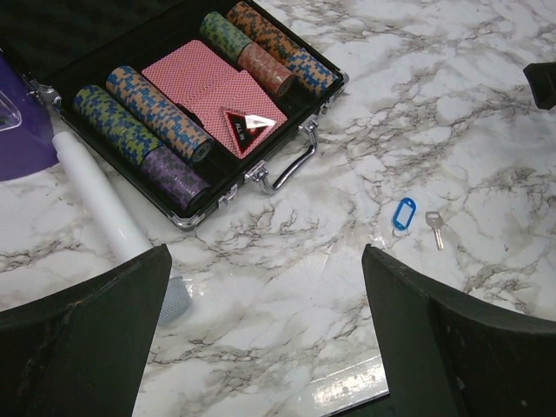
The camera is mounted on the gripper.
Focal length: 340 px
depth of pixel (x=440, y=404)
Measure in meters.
0.079 m
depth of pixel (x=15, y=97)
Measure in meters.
0.318 m
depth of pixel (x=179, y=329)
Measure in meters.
0.339 m
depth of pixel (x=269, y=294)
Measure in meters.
0.369 m
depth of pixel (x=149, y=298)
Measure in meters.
0.126 m
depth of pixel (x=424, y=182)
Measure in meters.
0.462 m
